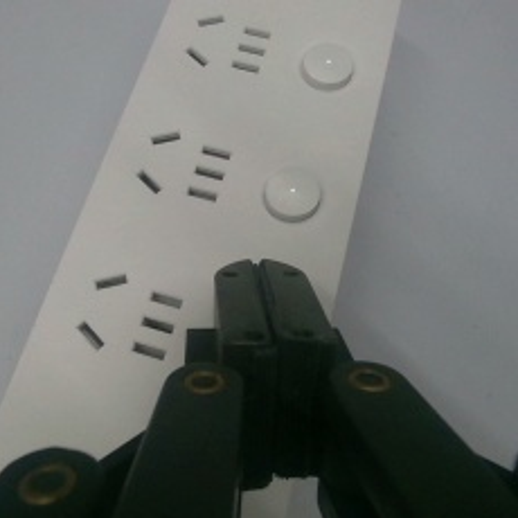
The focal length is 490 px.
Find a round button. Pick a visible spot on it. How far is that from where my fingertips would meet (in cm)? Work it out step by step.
Where the fingertips would meet: pixel (240, 307), depth ≈ 11.2 cm
Round button: pixel (327, 61), depth ≈ 12.0 cm
Forward = object depth - fingertip depth = 12.0 - 11.2 = 0.8 cm
Right of the fingertips ≈ 2.2 cm
Down from the fingertips ≈ -6.0 cm
Distance = √(forward² + right² + down²) = √(0.8² + 2.2² + (-6.0)²) = 6.4 cm
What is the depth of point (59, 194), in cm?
15.9
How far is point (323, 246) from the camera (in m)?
0.101
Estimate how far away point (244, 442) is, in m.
0.069
